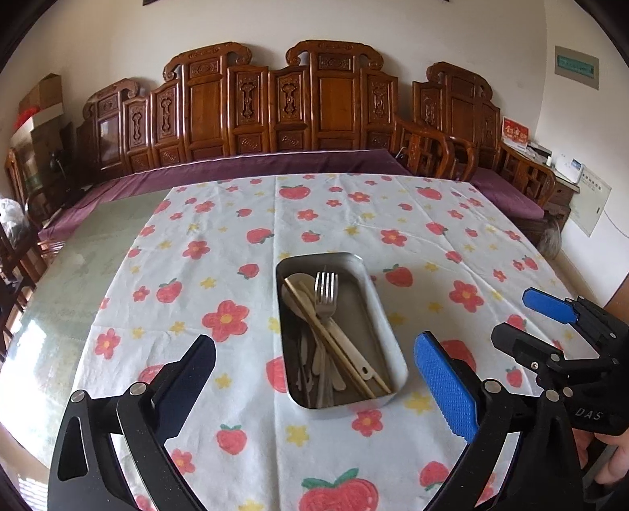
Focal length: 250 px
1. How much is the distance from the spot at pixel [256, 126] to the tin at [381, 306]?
~1210 millimetres
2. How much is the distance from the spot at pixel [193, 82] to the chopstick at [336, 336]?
~1439 millimetres
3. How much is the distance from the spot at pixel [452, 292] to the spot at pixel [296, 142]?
~1131 millimetres
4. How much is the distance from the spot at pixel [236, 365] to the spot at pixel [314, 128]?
~1220 millimetres
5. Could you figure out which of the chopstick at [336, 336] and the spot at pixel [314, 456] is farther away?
the chopstick at [336, 336]
